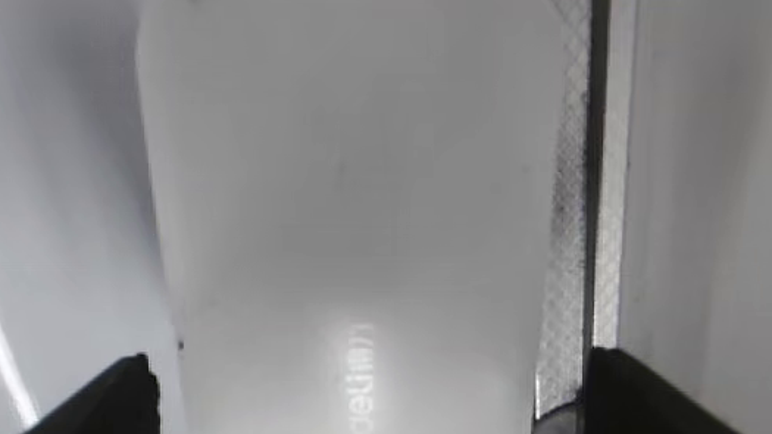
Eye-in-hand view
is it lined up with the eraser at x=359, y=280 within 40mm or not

yes

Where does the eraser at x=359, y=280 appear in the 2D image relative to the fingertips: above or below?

above

